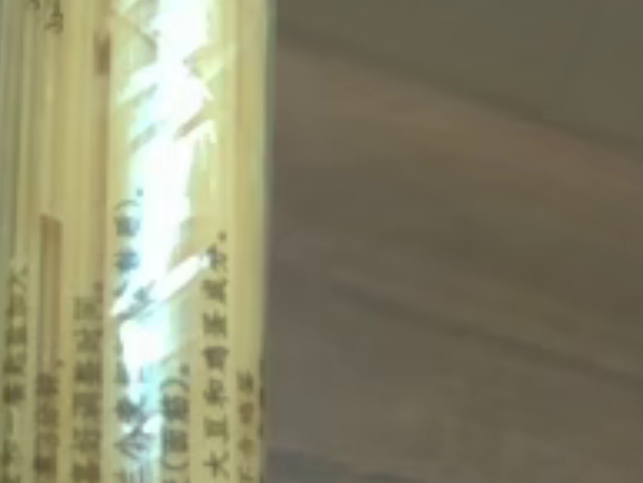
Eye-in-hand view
- For this image, determine the depth of point (311, 141). I need it in cm.
- 56.0 centimeters or so.
- For this image, determine the depth of point (78, 444). I need it in cm.
- 6.4 centimeters or so.
- For this image, determine the depth of point (154, 278). I need it in cm.
- 6.6 centimeters or so.
- For this image, determine the depth of point (184, 138). I need it in cm.
- 6.8 centimeters or so.
- For this image, determine the depth of point (478, 78). I need it in cm.
- 63.7 centimeters or so.
